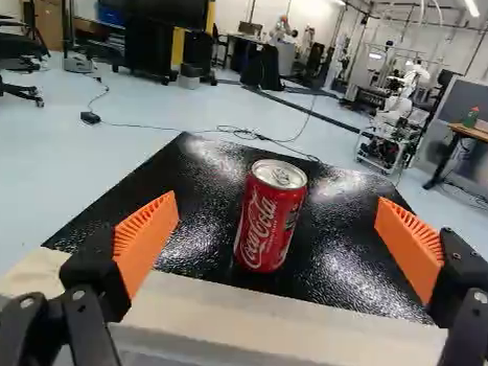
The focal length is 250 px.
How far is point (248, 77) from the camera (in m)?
5.74
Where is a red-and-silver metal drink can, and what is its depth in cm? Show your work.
Location: (270, 214)
Edges: (241, 210), (295, 222)
Size in pixels = √((295 - 241)² + (222 - 210)²) = 55 px
Physical size ≈ 6.0 cm
Distance = focal length · physical size / size in pixels = 250 · 6.0 / 55 = 27.3 cm
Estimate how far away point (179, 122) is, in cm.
272.0
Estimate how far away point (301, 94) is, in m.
6.31
